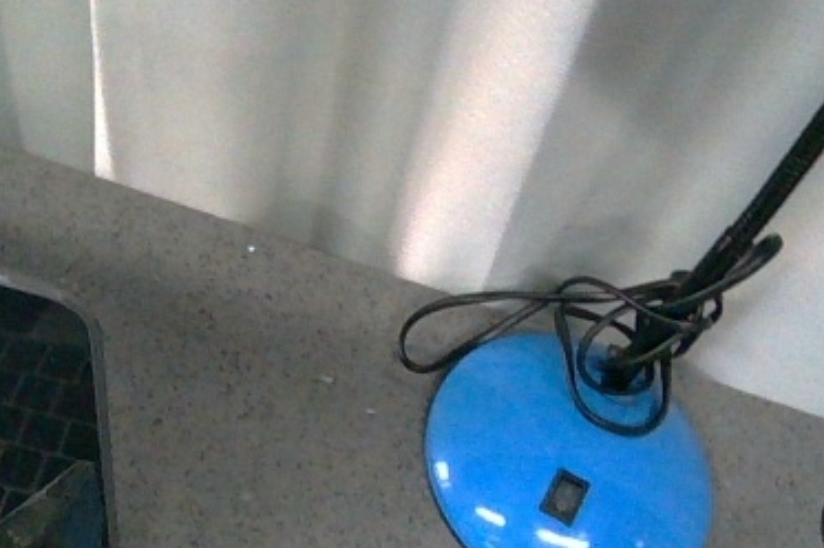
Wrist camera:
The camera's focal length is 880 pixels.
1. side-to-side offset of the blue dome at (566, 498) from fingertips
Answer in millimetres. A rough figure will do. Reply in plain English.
For the blue dome at (566, 498): 74 mm right.
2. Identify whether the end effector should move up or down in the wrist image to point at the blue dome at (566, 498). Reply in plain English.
Should be down.
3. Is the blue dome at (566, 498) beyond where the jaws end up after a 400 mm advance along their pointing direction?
no
